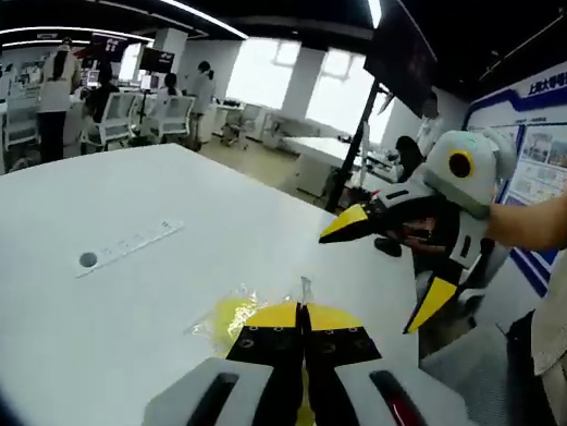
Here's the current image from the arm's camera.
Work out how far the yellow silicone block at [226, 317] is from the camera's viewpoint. roughly 299 millimeters
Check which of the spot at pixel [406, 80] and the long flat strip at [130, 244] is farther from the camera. the spot at pixel [406, 80]
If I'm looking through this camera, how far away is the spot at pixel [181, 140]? roughly 3368 millimeters
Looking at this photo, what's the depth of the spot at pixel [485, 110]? roughly 2322 millimeters
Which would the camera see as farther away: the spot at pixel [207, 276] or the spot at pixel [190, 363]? the spot at pixel [207, 276]
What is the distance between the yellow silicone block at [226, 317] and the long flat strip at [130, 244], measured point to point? roughly 270 millimeters
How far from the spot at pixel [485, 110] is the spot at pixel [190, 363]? roughly 4317 millimeters
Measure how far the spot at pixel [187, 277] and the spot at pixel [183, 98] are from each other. roughly 2902 millimeters
